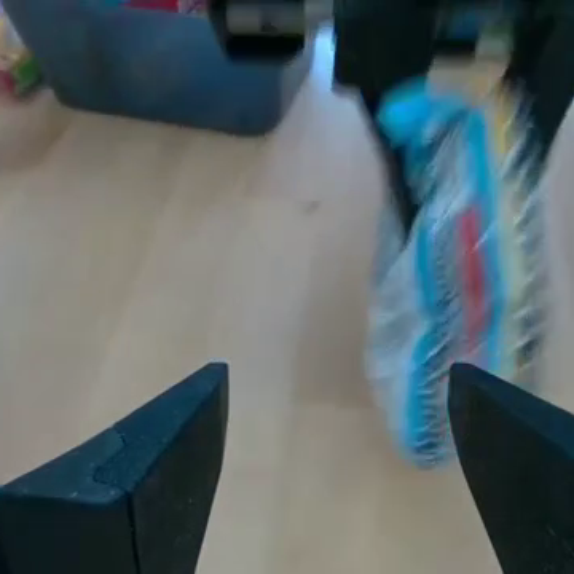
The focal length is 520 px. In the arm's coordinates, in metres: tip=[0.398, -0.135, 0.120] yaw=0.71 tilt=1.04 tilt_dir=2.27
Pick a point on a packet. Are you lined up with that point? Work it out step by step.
Packet: pixel (452, 271)
Going straight down, the gripper lands at: (310, 538)
Error right in the image ≈ 0.035 m
Error up in the image ≈ 0.040 m
Image right, in the arm's axes = (cos(yaw), sin(yaw)) = (cos(0.71), sin(0.71)) = (0.758, 0.652)
Image up, in the arm's axes = (-sin(yaw), cos(yaw)) = (-0.652, 0.758)
Move = error right × image right + error up × image up = 0.035 × (0.758, 0.652) + 0.040 × (-0.652, 0.758) = (0.000, 0.053) m
Target = tip + move = (0.398, -0.135) + (0.000, 0.053) = (0.398, -0.082) m
Length of the move = √(0.000² + 0.053²) = 0.053 m
Lined up (within 0.02 m)? 0.053 ≥ 0.02, so no
